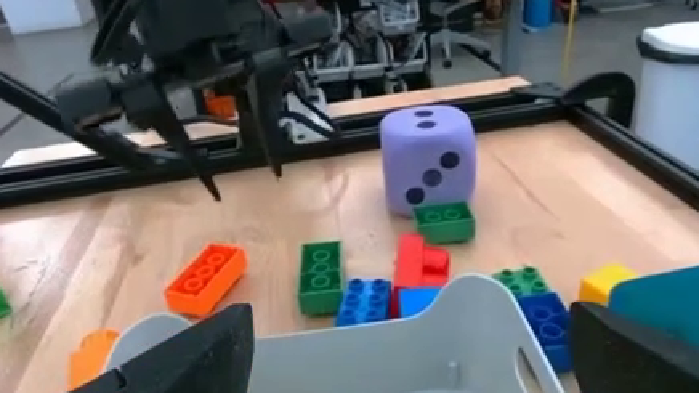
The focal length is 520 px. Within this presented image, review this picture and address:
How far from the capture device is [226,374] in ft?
0.287

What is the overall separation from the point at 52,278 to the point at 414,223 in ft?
1.041

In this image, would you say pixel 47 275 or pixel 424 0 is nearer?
pixel 47 275

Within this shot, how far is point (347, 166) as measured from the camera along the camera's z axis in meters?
0.586

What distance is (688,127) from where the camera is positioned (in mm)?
1790

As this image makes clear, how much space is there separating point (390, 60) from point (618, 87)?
162.7 cm

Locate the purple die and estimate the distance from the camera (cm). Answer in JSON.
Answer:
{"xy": [424, 159], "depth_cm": 44.3}

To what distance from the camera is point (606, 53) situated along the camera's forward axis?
139.61 inches

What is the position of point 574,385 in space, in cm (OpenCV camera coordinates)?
(13.2, 11.1, 29.2)

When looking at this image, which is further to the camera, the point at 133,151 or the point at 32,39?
the point at 32,39

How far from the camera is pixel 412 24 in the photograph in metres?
2.130

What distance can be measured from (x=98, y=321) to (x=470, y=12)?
423.1 cm

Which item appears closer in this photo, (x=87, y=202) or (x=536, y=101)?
(x=87, y=202)

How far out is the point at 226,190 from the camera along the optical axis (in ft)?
1.855

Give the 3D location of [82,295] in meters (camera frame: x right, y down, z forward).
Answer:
(-0.219, 0.082, 0.423)

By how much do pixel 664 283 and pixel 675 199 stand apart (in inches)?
8.86

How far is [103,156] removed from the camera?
0.574 metres

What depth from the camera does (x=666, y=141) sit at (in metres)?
1.847
